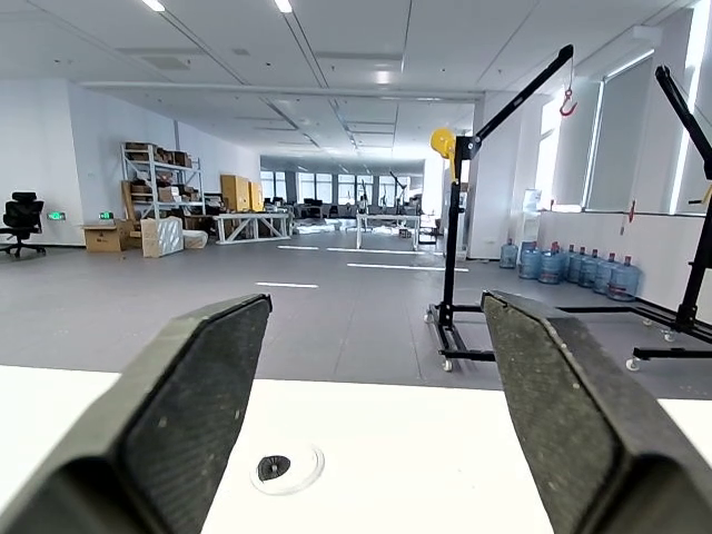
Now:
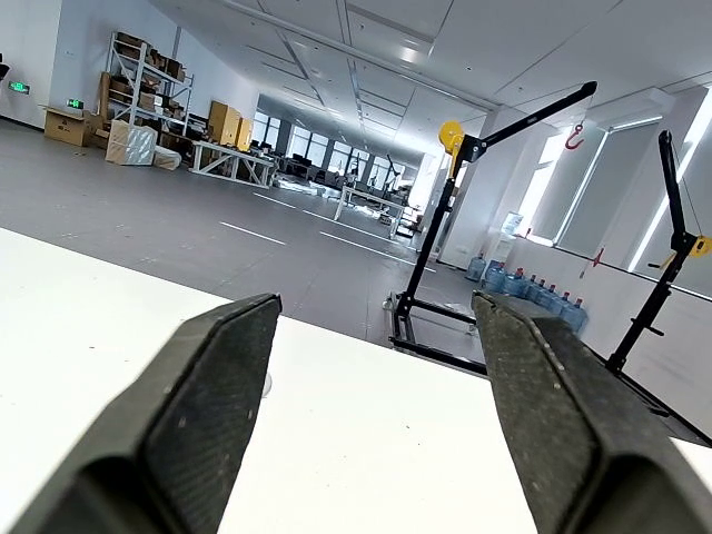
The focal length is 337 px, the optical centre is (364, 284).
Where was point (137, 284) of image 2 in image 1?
hidden
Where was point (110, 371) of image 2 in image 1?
hidden
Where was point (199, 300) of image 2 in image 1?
hidden
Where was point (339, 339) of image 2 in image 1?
[380, 391]
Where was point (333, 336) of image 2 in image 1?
[373, 390]
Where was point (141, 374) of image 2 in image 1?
on the gripper
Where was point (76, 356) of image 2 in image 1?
hidden
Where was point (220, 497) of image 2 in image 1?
on the gripper
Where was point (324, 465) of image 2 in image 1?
out of view
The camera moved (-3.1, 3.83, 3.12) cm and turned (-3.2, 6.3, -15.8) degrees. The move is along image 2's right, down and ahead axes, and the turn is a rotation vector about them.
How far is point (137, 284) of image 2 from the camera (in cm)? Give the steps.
In image 1: hidden, so can't triangulate
Estimated depth ≈ 35.7 cm
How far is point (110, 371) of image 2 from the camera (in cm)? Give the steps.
In image 1: hidden, so can't triangulate
Estimated depth ≈ 23.6 cm
